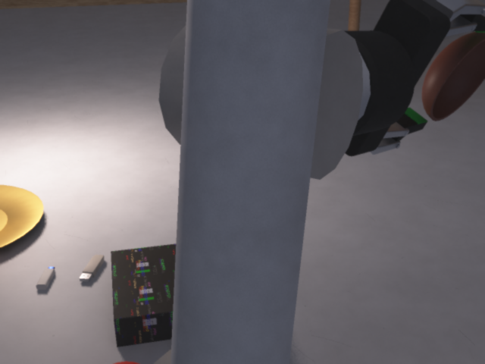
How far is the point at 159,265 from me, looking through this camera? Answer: Around 699 mm.
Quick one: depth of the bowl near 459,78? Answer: Maybe 597 mm.
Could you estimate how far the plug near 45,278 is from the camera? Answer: It's 725 mm away.
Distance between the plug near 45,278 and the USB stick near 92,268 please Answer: approx 55 mm
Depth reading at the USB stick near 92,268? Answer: Roughly 744 mm from the viewpoint.
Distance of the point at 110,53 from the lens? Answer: Its depth is about 1872 mm.
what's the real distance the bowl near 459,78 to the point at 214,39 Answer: Roughly 403 mm.
